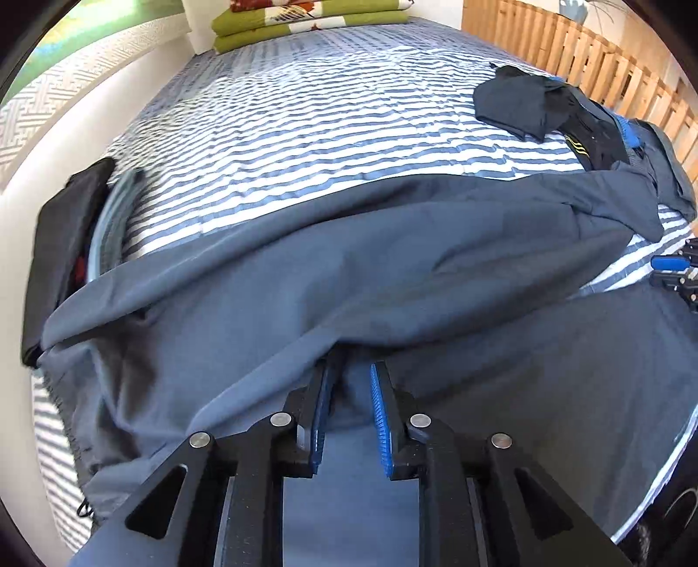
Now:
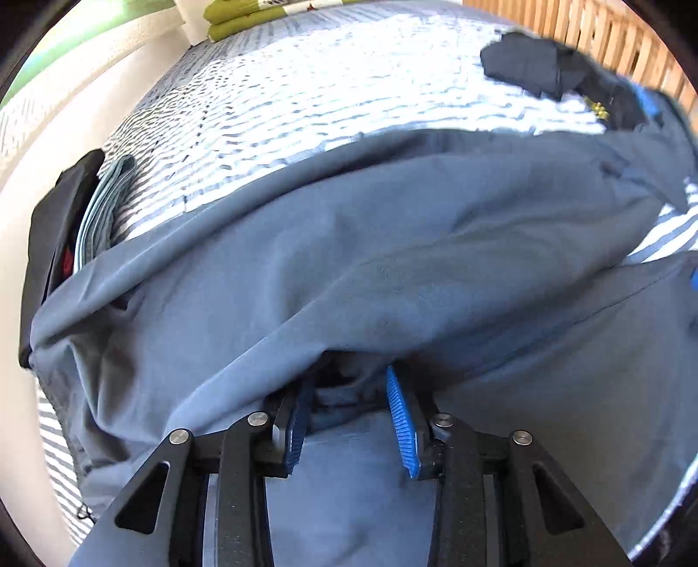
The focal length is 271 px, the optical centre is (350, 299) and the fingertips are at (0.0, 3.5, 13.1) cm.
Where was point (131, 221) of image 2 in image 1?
[144, 234]
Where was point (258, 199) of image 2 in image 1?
[274, 234]
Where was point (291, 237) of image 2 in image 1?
[303, 270]
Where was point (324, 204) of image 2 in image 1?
[331, 243]
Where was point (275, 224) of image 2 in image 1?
[289, 257]
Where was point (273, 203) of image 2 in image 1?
[287, 238]
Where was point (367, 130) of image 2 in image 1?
[368, 170]
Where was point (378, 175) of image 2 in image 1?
[376, 219]
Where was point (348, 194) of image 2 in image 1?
[352, 236]
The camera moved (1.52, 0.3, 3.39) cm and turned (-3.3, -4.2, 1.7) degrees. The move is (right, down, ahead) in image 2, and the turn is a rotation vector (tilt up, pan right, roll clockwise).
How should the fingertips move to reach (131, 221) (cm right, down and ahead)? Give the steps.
In image 1: (144, 234)
Lens distortion: too large to triangulate
Depth by eye ≈ 19.6 cm
Right of the camera ≈ -22.0 cm
Down from the camera ≈ -7.8 cm
Offset = (right, down, depth) - fingertips = (-22.0, -7.8, 19.6) - (0.0, 3.5, 13.1) = (-22.0, -11.3, 6.5) cm
Between the fingers? no
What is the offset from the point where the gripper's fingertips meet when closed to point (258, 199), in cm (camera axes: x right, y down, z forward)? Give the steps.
In image 1: (274, 234)
Lens distortion: too large to triangulate
Depth by eye ≈ 15.2 cm
Right of the camera ≈ -5.7 cm
Down from the camera ≈ -6.2 cm
Offset = (right, down, depth) - fingertips = (-5.7, -6.2, 15.2) - (0.0, 3.5, 13.1) = (-5.7, -9.7, 2.1) cm
Between the fingers? no
